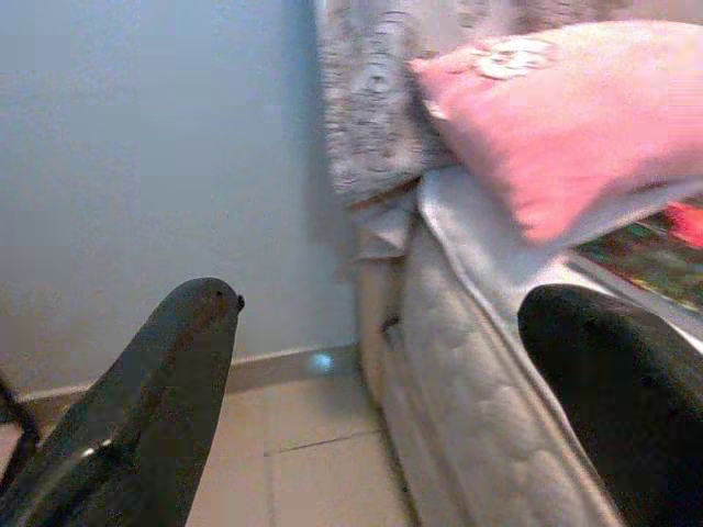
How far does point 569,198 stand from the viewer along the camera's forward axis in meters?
0.384

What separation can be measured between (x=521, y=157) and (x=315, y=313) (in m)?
0.617

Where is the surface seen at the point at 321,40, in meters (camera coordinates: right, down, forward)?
(-0.038, -0.274, 0.549)

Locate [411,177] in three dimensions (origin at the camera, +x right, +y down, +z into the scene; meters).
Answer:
(0.075, -0.106, 0.558)

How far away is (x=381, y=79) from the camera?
530 mm

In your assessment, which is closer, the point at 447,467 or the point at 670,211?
the point at 670,211

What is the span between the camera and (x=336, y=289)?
0.917 meters

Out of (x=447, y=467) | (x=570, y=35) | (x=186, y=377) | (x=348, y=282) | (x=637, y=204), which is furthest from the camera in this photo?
(x=348, y=282)

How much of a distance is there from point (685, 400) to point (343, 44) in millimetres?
555

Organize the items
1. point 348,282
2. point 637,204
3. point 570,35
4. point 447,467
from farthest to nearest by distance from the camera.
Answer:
point 348,282
point 447,467
point 570,35
point 637,204

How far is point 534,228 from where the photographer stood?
398mm

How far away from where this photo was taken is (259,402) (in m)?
1.013

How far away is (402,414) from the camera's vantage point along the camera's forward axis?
0.809m

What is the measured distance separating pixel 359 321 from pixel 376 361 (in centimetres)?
8.9

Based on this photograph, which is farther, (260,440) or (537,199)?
(260,440)

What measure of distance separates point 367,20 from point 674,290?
0.423 metres

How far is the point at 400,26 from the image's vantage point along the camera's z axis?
0.518 m

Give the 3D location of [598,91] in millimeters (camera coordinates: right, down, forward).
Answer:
(225, -156, 406)

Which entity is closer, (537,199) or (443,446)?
(537,199)

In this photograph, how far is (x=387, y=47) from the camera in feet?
1.716

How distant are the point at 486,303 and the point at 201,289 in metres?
0.419

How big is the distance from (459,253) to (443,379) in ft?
0.549

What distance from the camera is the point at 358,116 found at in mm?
545
